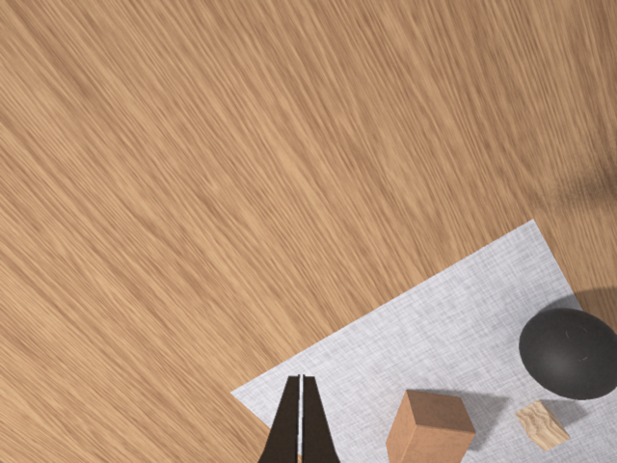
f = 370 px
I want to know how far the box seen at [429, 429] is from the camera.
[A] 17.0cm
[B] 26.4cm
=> B
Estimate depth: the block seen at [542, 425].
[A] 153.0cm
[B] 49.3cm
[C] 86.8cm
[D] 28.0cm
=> D
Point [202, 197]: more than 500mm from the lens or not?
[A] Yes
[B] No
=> B
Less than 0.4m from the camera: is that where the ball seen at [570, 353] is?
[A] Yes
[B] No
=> A
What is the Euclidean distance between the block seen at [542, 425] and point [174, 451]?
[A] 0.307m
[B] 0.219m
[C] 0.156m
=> A
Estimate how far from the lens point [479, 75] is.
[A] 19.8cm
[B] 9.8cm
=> A
